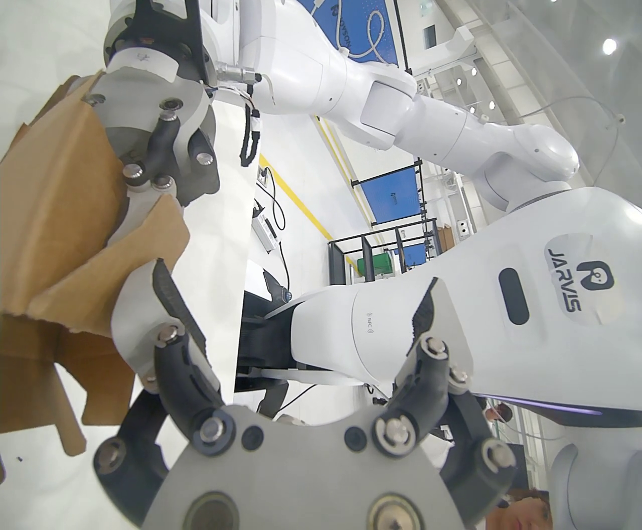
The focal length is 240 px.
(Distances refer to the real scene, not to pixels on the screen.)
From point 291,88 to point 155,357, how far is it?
0.270 meters

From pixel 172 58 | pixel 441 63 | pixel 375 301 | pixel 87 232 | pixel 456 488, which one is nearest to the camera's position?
pixel 456 488

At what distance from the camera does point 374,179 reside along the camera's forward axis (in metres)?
3.787

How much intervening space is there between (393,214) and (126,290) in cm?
459.8

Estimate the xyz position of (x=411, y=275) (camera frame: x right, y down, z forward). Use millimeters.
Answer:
(195, 12, 447)

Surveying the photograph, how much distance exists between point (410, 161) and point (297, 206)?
250.4 cm

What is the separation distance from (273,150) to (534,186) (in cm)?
187.0

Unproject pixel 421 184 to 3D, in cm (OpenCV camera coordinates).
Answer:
(183.9, -135.8, 382.5)

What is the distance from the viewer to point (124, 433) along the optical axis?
6.8cm

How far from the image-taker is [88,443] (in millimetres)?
200

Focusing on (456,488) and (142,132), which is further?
(142,132)

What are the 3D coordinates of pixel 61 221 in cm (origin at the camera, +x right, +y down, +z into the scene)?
(-7.7, -1.5, 7.1)

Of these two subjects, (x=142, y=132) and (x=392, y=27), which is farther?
(x=392, y=27)

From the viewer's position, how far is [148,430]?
73 millimetres

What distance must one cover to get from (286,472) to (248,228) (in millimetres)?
476

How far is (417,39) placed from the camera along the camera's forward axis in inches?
161.43

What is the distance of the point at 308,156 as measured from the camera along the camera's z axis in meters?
2.552

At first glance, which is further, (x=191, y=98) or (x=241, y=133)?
(x=241, y=133)

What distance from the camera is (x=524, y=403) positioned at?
0.916ft

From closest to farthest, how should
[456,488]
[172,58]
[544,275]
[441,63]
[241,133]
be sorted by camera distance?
[456,488] < [172,58] < [544,275] < [241,133] < [441,63]

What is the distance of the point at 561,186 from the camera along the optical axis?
0.327 meters

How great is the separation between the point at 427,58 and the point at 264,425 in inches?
237.64

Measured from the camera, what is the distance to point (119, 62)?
120 mm
